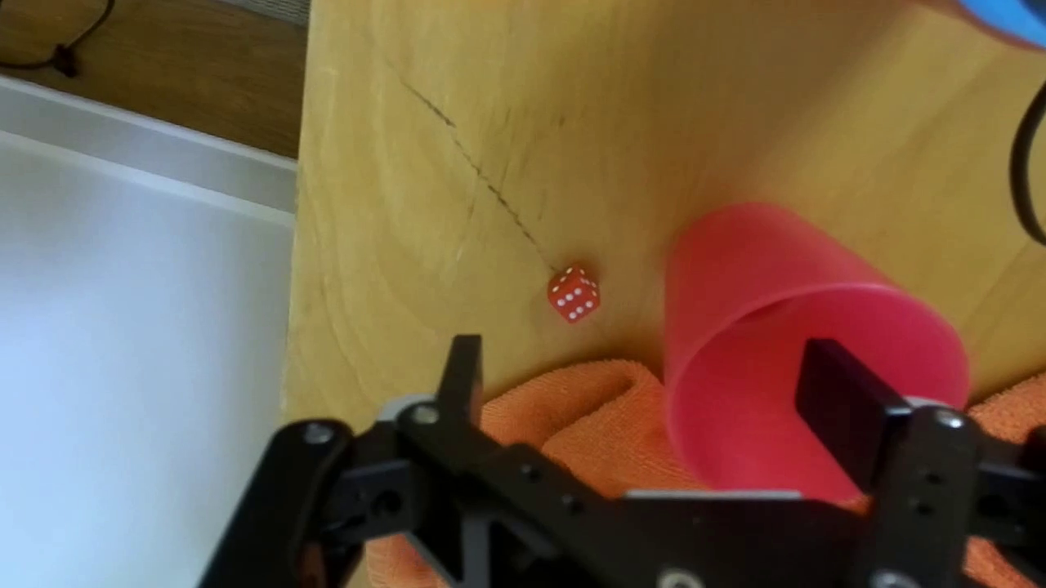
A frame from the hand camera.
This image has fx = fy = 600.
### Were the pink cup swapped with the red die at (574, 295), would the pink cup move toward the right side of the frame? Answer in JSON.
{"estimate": "no"}

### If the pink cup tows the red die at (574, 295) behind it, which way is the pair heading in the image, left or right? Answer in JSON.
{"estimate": "right"}

